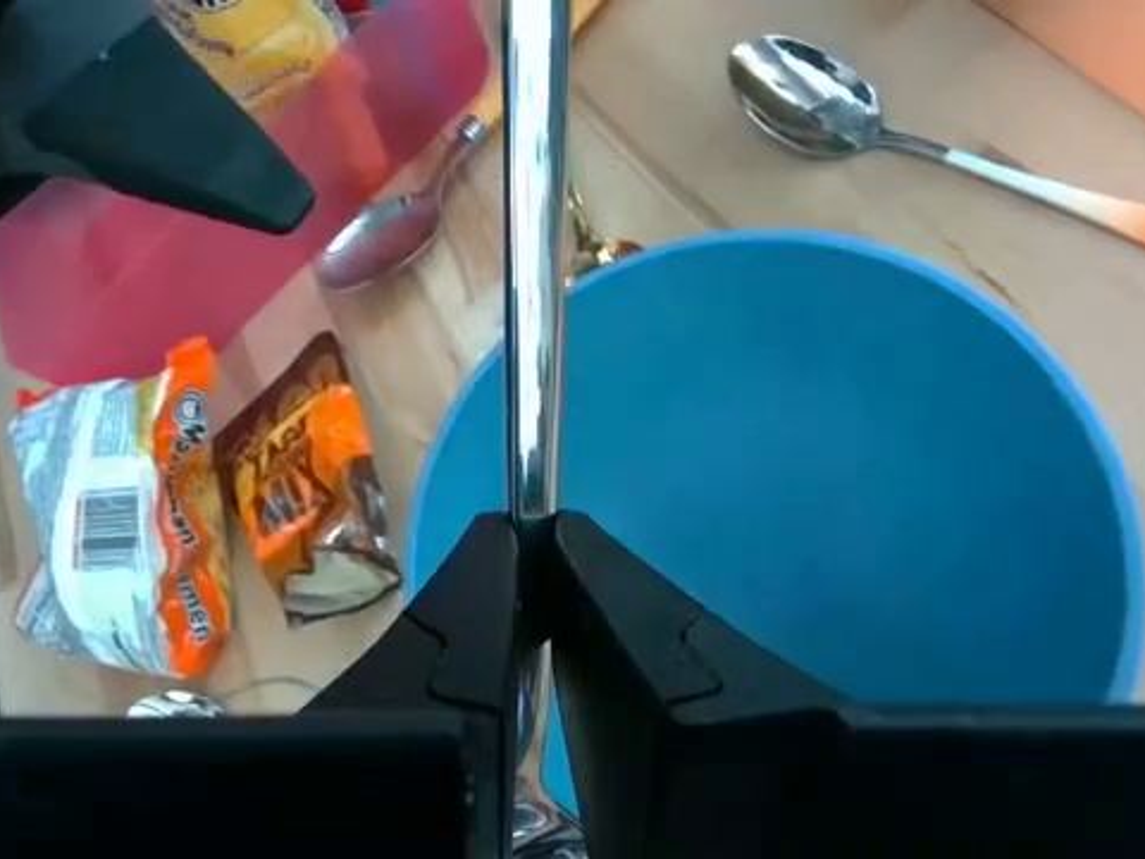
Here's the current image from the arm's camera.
1. Between the orange snack packet at [127, 595] and the silver spoon at [382, 239], which is nearer the lens? Use a full sentence.
Out of the silver spoon at [382, 239] and the orange snack packet at [127, 595], closest to the camera is the orange snack packet.
2. How far does the silver spoon at [382, 239] sit from the orange snack packet at [127, 595] in millimetres? Use a full sentence.
The silver spoon at [382, 239] lies at a distance from the orange snack packet at [127, 595] of about 169 mm.
3. What's the real length of the orange snack packet at [127, 595], longest dimension in millimetres? Use a full sentence.
Measured along its longest side, the orange snack packet at [127, 595] is about 108 mm.
